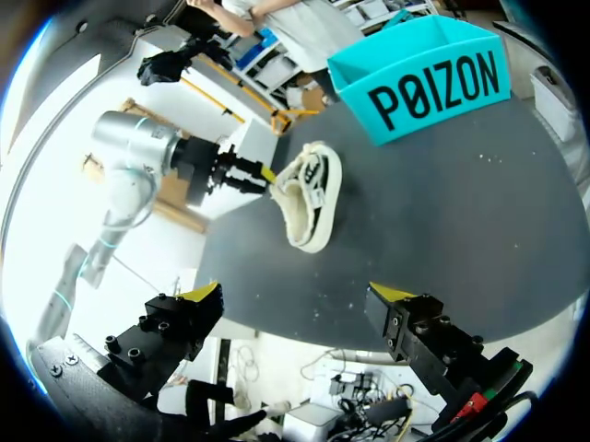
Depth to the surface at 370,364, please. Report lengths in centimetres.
66.9 centimetres
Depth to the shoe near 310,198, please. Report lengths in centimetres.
35.0 centimetres
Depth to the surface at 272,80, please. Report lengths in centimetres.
200.3 centimetres
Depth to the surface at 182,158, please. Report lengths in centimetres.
27.1 centimetres
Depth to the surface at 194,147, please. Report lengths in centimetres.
27.9 centimetres
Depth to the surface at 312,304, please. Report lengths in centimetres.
32.8 centimetres
